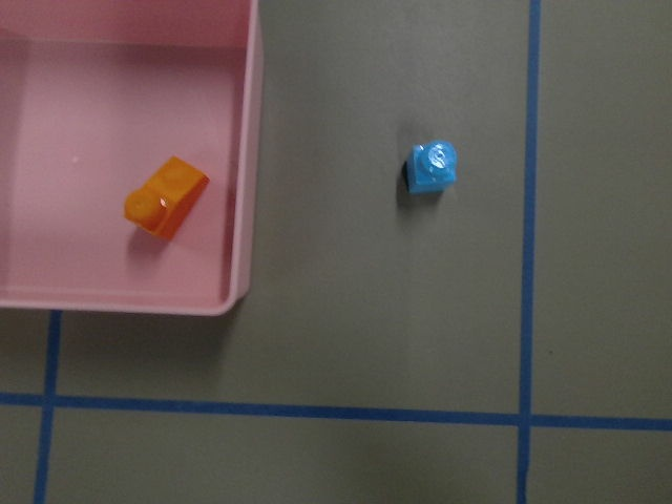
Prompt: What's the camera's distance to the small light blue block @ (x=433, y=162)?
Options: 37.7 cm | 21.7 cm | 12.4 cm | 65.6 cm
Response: 37.7 cm

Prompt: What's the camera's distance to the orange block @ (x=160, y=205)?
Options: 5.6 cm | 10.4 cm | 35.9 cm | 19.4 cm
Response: 35.9 cm

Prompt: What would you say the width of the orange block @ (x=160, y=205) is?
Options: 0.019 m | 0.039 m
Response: 0.039 m

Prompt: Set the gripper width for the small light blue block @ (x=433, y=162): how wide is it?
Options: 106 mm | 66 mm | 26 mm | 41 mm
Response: 41 mm

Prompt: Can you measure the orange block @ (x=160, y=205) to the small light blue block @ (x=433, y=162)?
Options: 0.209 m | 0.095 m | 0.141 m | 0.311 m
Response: 0.209 m

